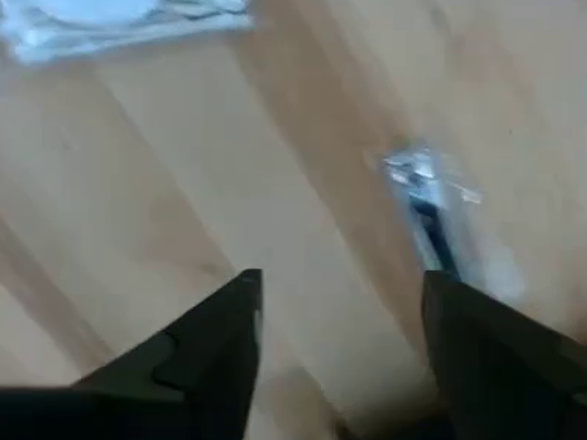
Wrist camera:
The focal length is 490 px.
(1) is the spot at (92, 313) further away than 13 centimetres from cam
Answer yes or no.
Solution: yes
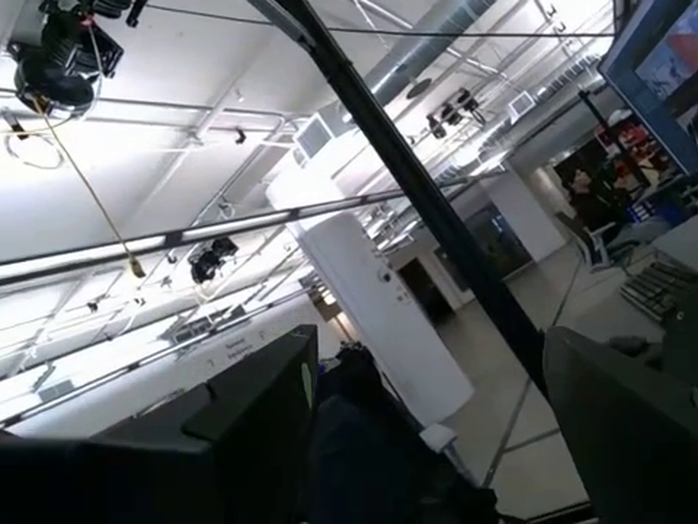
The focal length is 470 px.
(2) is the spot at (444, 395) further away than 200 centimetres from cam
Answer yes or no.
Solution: yes
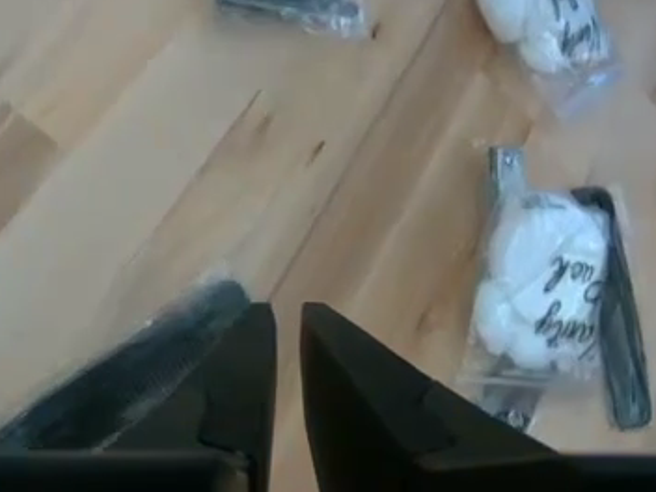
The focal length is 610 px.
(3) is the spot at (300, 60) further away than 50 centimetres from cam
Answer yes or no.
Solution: no
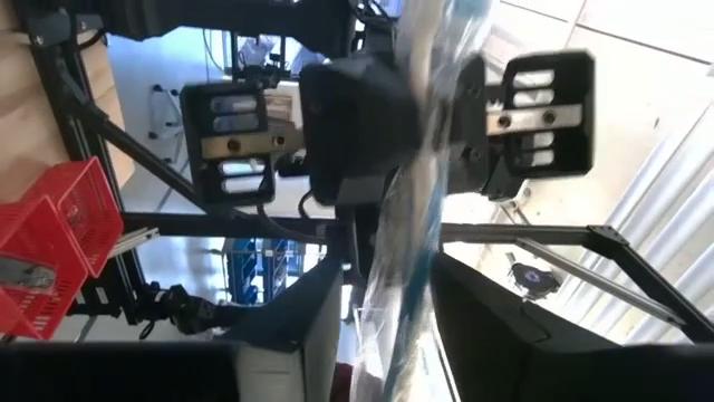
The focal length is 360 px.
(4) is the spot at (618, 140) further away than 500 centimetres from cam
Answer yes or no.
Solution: no
